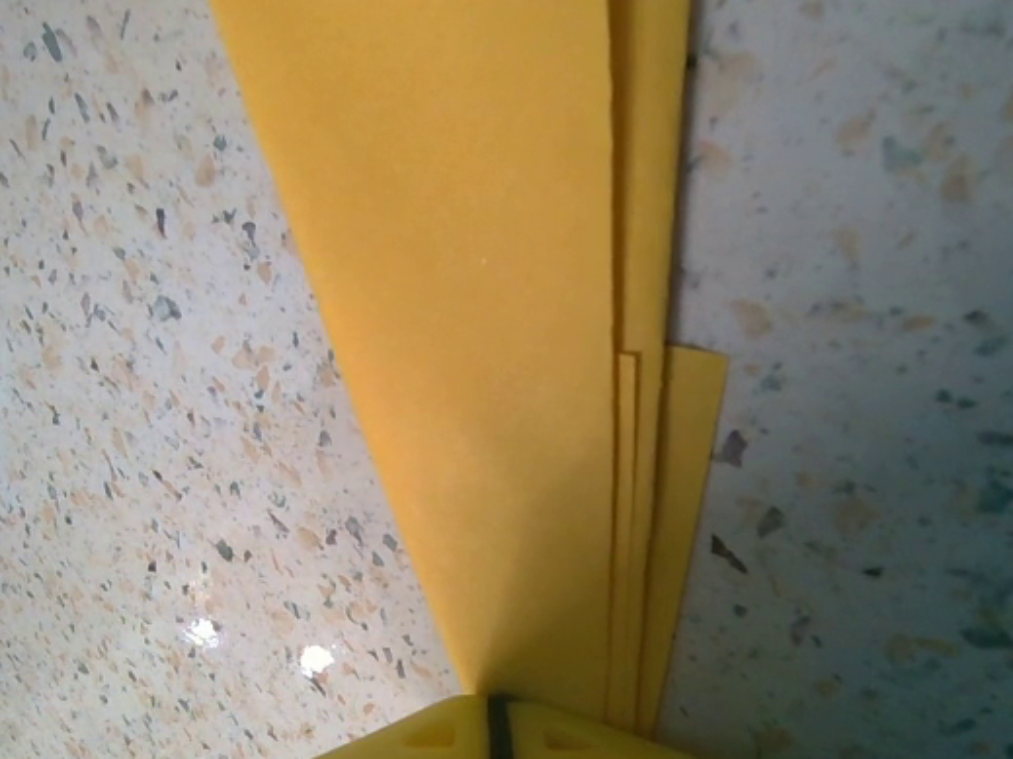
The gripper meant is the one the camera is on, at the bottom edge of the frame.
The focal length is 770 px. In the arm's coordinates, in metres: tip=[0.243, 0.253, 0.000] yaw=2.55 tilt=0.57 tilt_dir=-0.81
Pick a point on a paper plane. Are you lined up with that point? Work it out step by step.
Paper plane: pixel (473, 270)
Spot straight below the gripper: (507, 734)
Error right in the image ≈ -0.001 m
Error up in the image ≈ 0.056 m
Image right, in the arm's axes = (cos(yaw), sin(yaw)) = (cos(2.55), sin(2.55)) = (-0.830, 0.558)
Image up, in the arm's axes = (-sin(yaw), cos(yaw)) = (-0.558, -0.830)
Move = error right · image right + error up · image up = -0.001 · (-0.830, 0.558) + 0.056 · (-0.558, -0.830) = (-0.030, -0.047) m
Target = tip + move = (0.243, 0.253) + (-0.030, -0.047) = (0.213, 0.206) m
Length of the move = √((-0.030)² + (-0.047)²) = 0.056 m
Lined up (within 0.02 m)? 0.056 ≥ 0.02, so no
